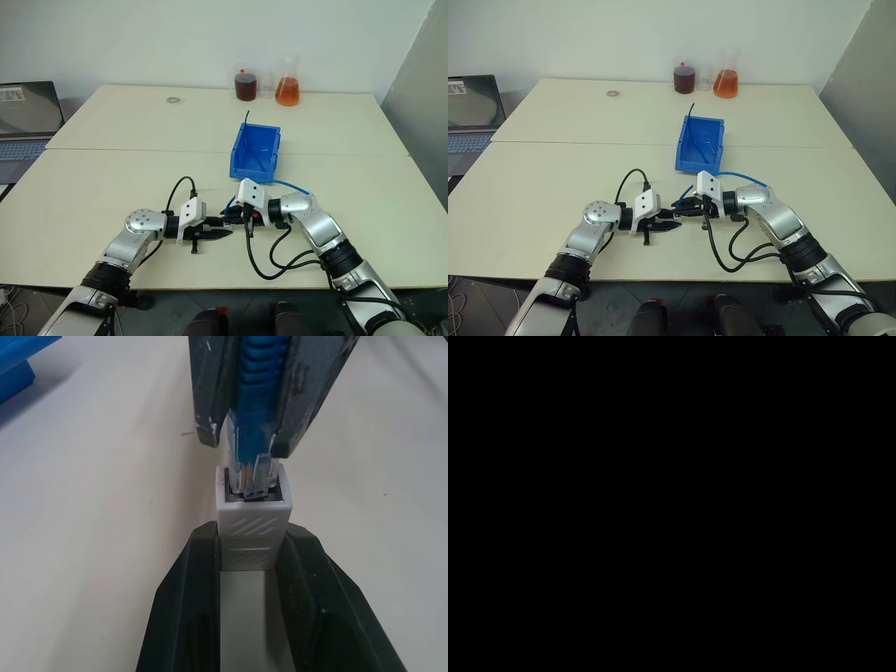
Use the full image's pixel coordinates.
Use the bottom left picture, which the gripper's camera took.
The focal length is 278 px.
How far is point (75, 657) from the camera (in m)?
0.084
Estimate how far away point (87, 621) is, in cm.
9.0
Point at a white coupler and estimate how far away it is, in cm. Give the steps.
Location: (252, 528)
Opposite edges: (217, 518), (289, 516)
Size in pixels = √((289 − 217)² + (518 − 516)²) = 72 px
Actual size ≈ 1.9 cm
Depth = focal length × actual size / size in pixels = 278 × 1.9 / 72 = 7.3 cm
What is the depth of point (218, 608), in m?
0.066
